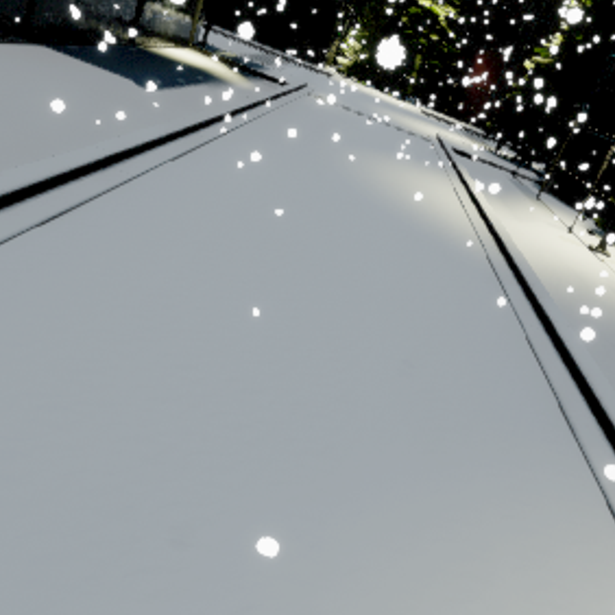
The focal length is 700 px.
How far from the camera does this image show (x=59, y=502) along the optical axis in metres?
4.19

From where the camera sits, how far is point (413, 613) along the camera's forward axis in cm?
433

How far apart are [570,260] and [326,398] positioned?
13187mm

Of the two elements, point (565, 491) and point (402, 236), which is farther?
point (402, 236)

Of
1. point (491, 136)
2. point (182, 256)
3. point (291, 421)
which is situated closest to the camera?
point (291, 421)

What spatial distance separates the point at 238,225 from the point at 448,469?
19.0 ft

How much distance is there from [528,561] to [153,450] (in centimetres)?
299

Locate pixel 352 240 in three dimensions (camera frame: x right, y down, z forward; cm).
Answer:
(79, -114, 1229)

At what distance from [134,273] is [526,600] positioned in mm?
5136

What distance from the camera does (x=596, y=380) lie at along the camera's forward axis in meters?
8.95

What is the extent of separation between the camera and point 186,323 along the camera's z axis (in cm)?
703

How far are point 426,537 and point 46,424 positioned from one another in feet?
9.38

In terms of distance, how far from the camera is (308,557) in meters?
4.49

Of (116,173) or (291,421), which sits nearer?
(291,421)

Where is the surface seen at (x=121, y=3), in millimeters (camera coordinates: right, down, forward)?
(-6206, -10104, 24041)

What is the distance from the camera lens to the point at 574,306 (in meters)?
14.2

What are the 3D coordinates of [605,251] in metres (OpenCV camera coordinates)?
(8.78, -1.60, 20.53)

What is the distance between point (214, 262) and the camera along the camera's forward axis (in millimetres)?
8934

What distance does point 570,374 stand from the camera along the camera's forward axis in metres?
9.54

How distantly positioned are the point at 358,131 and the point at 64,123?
638 inches

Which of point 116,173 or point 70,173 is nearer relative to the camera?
point 70,173

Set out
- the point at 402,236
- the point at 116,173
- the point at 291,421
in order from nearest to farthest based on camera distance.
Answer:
1. the point at 291,421
2. the point at 116,173
3. the point at 402,236

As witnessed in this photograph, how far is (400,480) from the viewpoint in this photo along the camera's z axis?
572 centimetres
